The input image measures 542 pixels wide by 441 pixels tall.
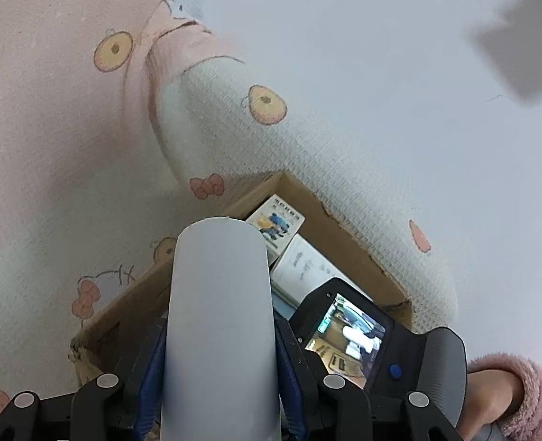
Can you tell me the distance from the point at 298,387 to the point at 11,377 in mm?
318

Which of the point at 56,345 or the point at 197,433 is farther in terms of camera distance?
the point at 56,345

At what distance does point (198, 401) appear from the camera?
75 mm

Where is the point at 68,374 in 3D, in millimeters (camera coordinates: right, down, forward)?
(-215, 164, 227)

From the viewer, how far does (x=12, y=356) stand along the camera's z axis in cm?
19.3

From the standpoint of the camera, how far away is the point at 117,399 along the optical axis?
2.33 inches

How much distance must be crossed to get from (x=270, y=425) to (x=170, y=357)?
0.134ft

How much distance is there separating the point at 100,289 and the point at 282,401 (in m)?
0.304

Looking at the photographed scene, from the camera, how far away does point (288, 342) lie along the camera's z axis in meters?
0.097

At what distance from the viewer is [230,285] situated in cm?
10.4

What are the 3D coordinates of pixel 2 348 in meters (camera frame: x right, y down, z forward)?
(-0.284, 0.130, 0.189)

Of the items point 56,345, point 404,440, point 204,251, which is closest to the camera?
point 404,440

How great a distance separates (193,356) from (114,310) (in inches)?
4.30

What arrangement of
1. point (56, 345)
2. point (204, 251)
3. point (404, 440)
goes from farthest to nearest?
point (56, 345) > point (204, 251) > point (404, 440)

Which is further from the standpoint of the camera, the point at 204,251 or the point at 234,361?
the point at 204,251

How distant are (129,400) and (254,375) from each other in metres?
0.041

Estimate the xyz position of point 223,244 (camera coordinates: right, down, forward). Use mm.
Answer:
(-20, 10, 119)

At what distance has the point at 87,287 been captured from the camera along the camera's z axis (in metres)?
0.292

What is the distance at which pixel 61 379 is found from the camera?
0.218m

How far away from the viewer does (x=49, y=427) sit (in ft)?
0.148

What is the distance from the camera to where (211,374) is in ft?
0.263

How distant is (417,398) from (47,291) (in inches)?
14.20

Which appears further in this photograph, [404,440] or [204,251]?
[204,251]
